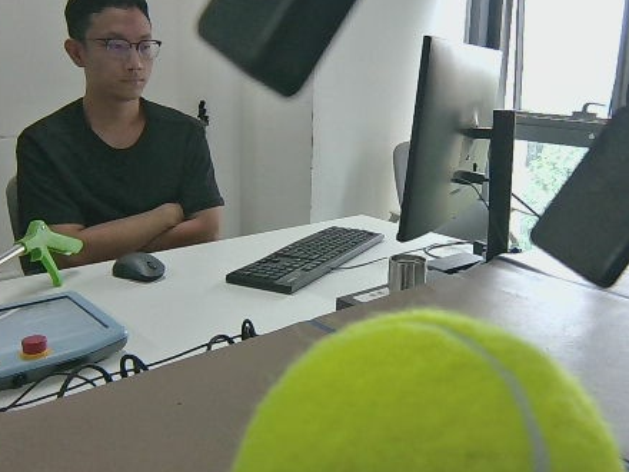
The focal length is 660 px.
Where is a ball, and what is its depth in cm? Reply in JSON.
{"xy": [422, 431], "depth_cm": 10.3}
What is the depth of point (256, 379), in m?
0.65
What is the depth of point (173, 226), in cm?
163.9
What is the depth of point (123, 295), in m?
1.15
